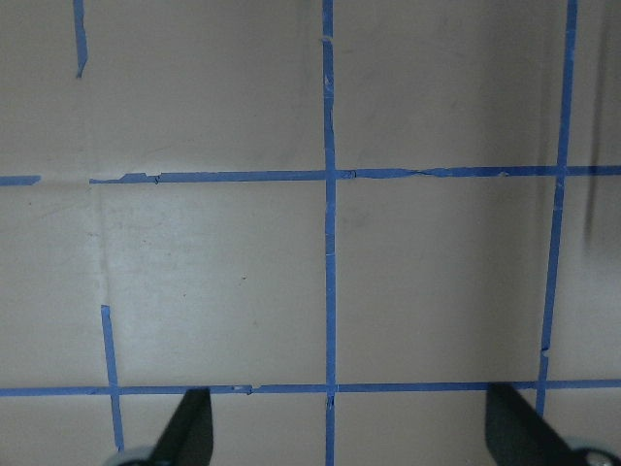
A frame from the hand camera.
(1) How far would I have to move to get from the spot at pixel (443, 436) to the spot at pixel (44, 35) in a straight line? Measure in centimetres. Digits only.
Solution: 60.6
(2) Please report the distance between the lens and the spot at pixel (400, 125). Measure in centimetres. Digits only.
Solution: 45.9
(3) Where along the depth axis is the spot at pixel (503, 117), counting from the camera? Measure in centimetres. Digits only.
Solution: 45.7
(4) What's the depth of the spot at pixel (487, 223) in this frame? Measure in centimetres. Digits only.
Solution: 47.7
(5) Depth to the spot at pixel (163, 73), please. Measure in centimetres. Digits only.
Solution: 45.0
